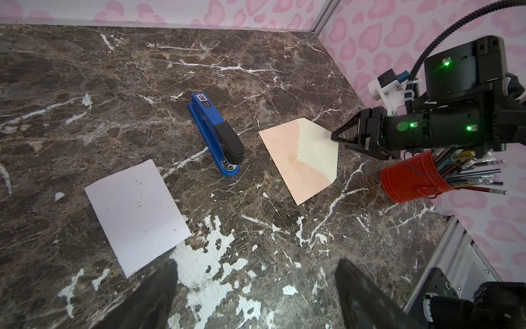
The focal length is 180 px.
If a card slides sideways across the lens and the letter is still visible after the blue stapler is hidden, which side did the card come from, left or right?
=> right
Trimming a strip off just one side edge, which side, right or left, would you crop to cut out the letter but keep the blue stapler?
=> left
